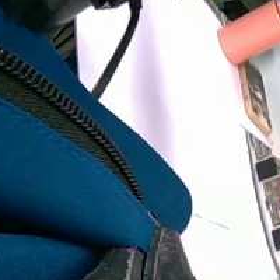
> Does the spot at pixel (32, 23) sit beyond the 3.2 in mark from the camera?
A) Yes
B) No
A
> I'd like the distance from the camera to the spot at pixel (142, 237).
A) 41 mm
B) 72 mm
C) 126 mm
C
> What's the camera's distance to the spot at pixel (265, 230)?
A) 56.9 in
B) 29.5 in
B
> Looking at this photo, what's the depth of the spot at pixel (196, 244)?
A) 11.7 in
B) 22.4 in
B
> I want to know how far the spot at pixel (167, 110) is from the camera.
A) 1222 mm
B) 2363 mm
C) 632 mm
C
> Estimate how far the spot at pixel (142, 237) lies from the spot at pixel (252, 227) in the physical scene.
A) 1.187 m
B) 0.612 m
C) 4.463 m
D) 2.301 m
B
